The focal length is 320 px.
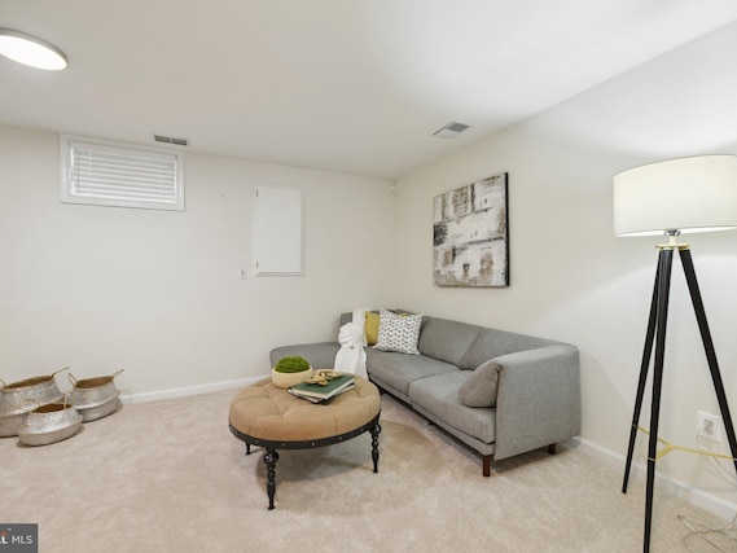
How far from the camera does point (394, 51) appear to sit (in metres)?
1.74

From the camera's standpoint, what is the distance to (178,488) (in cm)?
176

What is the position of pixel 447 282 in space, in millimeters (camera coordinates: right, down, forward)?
(785, 66, 3256)

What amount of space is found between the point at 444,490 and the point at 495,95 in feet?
8.03

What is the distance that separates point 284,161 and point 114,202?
1594 mm

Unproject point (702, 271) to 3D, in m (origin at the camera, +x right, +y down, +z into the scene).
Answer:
(1.70, -0.03, 1.68)

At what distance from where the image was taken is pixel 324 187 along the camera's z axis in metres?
3.79

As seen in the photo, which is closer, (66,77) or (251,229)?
(66,77)

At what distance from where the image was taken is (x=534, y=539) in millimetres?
1446

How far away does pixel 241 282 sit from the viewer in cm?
337

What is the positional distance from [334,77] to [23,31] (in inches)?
60.6

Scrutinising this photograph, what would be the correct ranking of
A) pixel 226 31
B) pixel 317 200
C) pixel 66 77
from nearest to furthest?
pixel 226 31, pixel 66 77, pixel 317 200

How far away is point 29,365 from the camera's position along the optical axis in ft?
8.52

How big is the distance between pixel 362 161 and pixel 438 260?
1347 millimetres

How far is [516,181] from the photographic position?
8.58ft

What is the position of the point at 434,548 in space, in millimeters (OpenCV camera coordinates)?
(280, 1162, 1387)

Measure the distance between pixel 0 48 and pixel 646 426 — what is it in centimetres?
404

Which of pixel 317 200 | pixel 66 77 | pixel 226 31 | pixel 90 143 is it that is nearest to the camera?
pixel 226 31

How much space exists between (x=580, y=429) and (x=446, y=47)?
2.51 meters

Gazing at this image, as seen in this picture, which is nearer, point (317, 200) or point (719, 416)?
point (719, 416)

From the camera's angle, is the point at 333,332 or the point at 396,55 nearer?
the point at 396,55

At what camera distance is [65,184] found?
268 centimetres

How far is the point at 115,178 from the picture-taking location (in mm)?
2860
